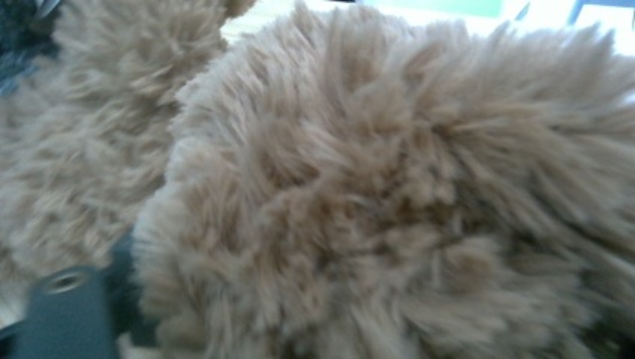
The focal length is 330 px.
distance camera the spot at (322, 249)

69 millimetres.

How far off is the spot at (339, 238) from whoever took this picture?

69 millimetres.

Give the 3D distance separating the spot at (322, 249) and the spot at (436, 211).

25 millimetres.

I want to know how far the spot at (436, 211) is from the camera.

69 millimetres.

